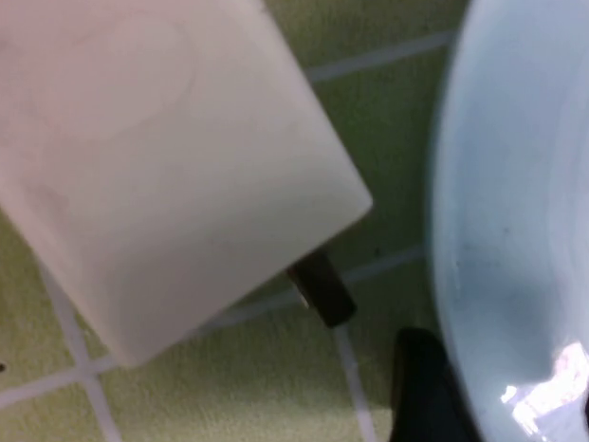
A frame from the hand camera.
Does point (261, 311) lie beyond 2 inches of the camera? yes
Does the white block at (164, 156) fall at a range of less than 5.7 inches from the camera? yes
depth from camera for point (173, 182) about 3.1 inches
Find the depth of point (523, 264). about 4.7 inches
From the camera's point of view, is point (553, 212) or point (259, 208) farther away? point (553, 212)
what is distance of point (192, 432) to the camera about 4.4 inches
